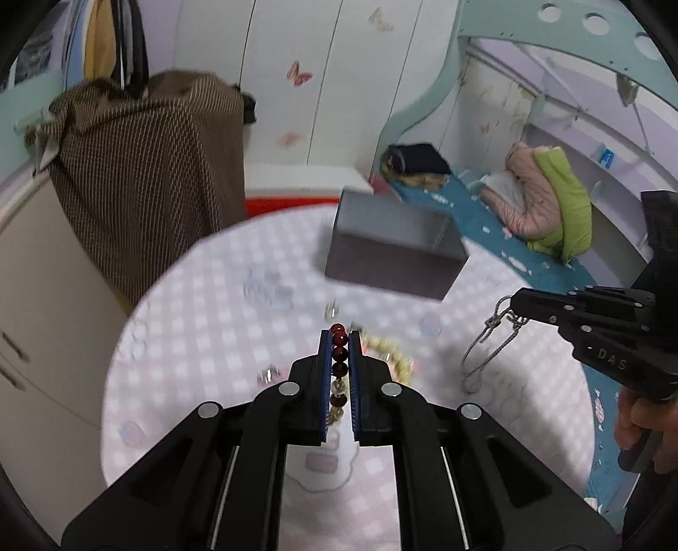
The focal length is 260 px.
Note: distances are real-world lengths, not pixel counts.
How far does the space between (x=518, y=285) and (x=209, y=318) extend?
0.426 m

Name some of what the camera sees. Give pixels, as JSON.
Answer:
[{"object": "dark red bead bracelet", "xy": [339, 354]}]

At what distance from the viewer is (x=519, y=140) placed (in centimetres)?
143.9

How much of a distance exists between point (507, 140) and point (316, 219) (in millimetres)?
1879

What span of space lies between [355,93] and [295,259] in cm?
120.5

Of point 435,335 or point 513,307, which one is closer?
point 513,307

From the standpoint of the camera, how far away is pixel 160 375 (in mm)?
168

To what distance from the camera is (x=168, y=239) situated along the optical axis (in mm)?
574

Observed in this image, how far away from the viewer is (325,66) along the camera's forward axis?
96.1 cm

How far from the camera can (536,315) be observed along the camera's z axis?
0.142 m

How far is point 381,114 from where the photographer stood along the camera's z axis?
3.954ft

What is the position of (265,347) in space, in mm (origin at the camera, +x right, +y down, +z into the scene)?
(-64, 65, 213)

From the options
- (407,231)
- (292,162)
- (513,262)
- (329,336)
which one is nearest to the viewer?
(329,336)

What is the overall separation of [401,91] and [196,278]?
1.399 meters

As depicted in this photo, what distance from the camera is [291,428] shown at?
0.067 m

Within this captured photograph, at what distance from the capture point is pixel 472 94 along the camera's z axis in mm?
1166

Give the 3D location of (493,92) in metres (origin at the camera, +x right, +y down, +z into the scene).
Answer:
(0.988, -1.162, 1.154)

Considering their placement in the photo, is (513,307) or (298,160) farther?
(298,160)
